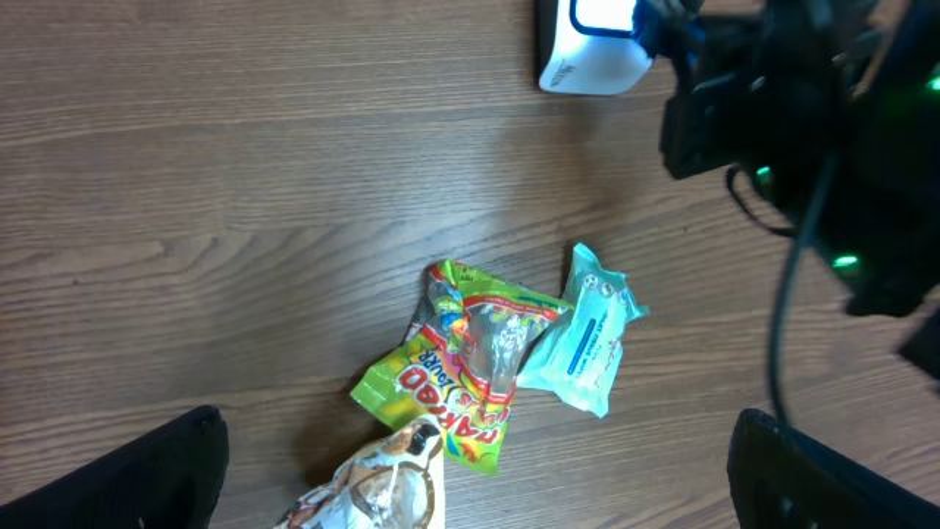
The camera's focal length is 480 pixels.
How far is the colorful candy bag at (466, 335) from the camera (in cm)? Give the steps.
Real size ≈ 11.8 cm
Opposite edges: (431, 414), (494, 276)
Apparent size = √((494 - 431)² + (414 - 276)²) = 152 px
Distance from the camera = focal length × real size / apparent size = 480 × 11.8 / 152 = 37.3 cm
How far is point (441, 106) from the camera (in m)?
0.416
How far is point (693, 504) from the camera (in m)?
0.447
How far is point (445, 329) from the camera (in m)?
0.368
